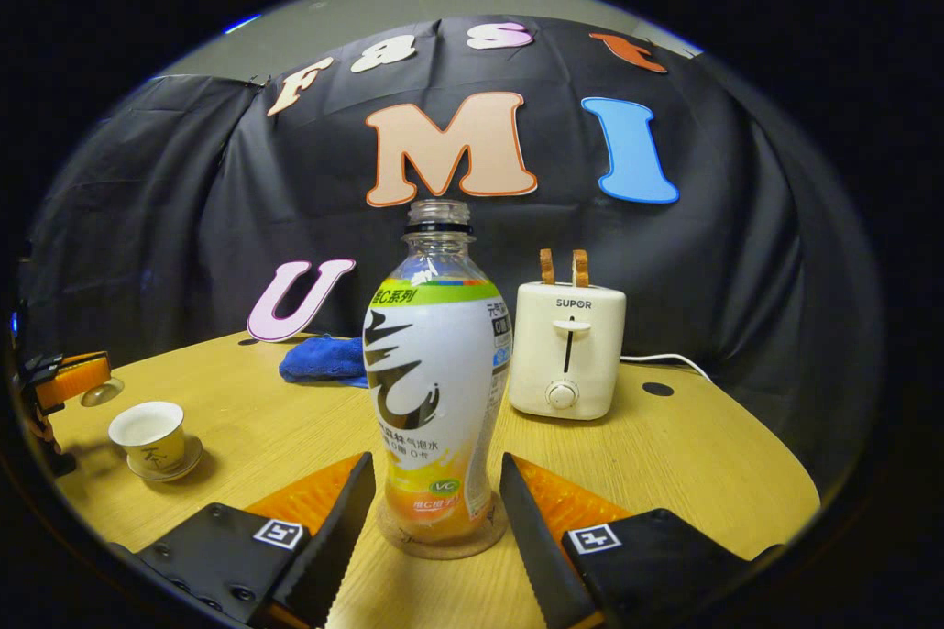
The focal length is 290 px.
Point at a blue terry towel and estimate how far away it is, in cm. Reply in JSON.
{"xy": [323, 358], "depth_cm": 40.1}
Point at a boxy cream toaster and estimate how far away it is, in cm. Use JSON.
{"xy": [568, 318], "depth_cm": 29.2}
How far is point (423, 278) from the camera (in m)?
0.107
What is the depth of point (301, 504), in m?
0.085
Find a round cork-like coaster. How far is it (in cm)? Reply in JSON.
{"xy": [458, 547], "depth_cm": 14.2}
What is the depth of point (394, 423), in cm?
11.4
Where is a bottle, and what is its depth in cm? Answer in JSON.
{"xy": [437, 332], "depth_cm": 10.0}
